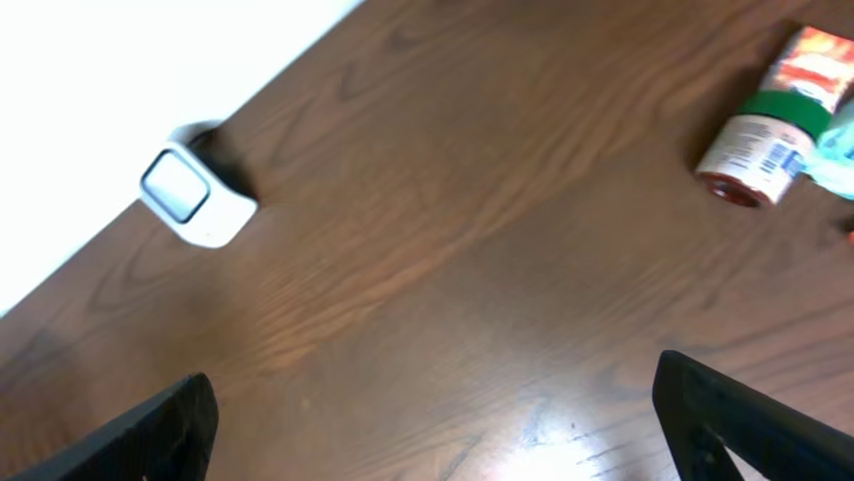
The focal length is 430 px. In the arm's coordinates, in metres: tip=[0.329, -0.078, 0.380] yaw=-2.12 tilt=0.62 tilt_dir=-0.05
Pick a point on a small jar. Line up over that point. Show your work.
Small jar: at (751, 165)
Going straight down, the gripper lands at: (544, 309)
Offset right in the image ≈ 0.173 m
Offset up in the image ≈ 0.126 m
Image right, in the arm's axes = (cos(yaw), sin(yaw)) = (cos(-2.12), sin(-2.12)) = (-0.522, -0.853)
Image up, in the arm's axes = (-sin(yaw), cos(yaw)) = (0.853, -0.522)
Move = offset right · image right + offset up · image up = 0.173 · (-0.522, -0.853) + 0.126 · (0.853, -0.522) = (0.017, -0.213) m
New position = tip + move = (0.329, -0.078) + (0.017, -0.213) = (0.346, -0.291) m
Length of the move = √(0.017² + (-0.213)²) = 0.214 m
Lined up already (within 0.02 m)? 0.214 ≥ 0.02, so no
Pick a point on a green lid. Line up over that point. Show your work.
Green lid: at (787, 106)
Going straight down, the gripper lands at: (544, 309)
Offset right in the image ≈ 0.204 m
Offset up in the image ≈ 0.175 m
Image right, in the arm's axes = (cos(yaw), sin(yaw)) = (cos(-2.12), sin(-2.12)) = (-0.522, -0.853)
Image up, in the arm's axes = (-sin(yaw), cos(yaw)) = (0.853, -0.522)
Move = offset right · image right + offset up · image up = 0.204 · (-0.522, -0.853) + 0.175 · (0.853, -0.522) = (0.043, -0.265) m
New position = tip + move = (0.329, -0.078) + (0.043, -0.265) = (0.372, -0.343) m
Length of the move = √(0.043² + (-0.265)²) = 0.268 m
Lined up already (within 0.02 m)? 0.268 ≥ 0.02, so no
